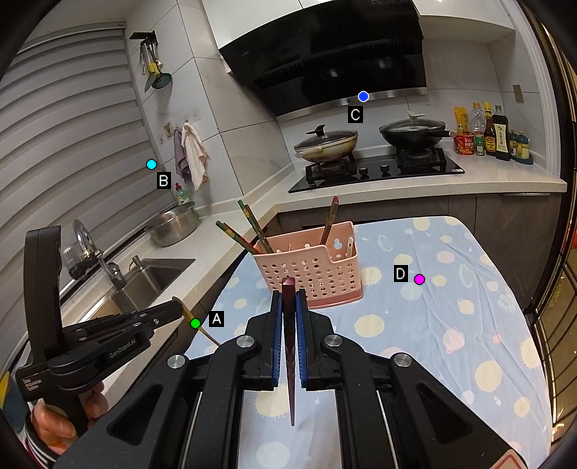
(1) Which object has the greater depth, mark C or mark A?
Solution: mark C
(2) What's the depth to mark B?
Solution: 98.3 cm
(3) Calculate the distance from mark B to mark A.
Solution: 112.4 cm
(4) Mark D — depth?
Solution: 40.4 cm
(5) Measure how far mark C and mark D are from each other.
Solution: 101.2 cm
